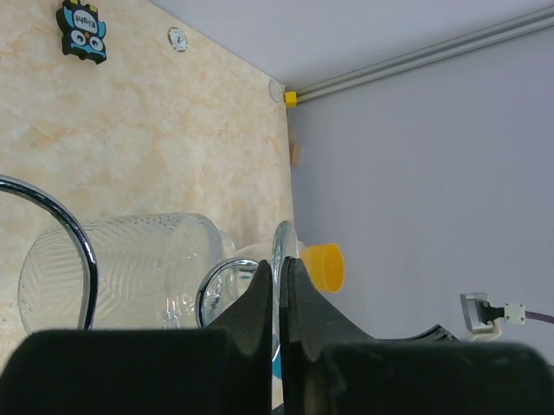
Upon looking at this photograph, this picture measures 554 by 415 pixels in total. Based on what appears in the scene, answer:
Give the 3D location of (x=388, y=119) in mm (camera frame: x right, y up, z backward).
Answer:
(249, 197, -834)

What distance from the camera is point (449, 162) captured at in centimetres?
75.8

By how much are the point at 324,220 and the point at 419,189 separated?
0.232 metres

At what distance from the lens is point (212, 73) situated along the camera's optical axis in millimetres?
688

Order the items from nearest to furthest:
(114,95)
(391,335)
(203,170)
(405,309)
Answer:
(391,335) < (114,95) < (203,170) < (405,309)

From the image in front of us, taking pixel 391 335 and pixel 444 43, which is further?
pixel 444 43

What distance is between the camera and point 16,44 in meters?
0.414

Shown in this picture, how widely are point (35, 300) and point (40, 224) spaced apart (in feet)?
0.270

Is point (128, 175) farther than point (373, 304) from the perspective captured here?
No

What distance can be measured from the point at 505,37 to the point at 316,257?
1.827ft

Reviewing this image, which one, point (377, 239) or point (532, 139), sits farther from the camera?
point (377, 239)

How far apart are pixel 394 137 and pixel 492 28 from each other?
0.889ft

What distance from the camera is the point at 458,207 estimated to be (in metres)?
0.743

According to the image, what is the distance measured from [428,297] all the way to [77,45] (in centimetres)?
74.2

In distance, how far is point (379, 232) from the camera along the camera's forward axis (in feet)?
2.721

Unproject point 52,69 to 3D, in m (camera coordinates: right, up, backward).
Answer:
(-0.267, 0.164, -0.444)

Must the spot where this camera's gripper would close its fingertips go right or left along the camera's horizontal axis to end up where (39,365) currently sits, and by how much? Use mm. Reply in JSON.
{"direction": "left", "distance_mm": 22}

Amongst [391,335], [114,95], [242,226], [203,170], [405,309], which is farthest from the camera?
[405,309]

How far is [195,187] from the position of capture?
619 mm

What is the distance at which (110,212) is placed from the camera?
486 millimetres

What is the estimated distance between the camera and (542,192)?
666 mm

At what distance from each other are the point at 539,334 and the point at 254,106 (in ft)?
2.272

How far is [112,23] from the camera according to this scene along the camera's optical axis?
520mm

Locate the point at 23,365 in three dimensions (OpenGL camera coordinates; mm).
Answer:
(-22, -14, -32)

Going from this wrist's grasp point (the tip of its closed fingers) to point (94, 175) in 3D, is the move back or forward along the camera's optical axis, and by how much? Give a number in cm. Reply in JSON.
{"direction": "forward", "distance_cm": 32.6}

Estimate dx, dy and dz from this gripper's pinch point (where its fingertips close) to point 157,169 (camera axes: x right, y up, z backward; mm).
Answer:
(-179, 75, -409)

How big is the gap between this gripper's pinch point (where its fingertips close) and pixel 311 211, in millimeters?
784
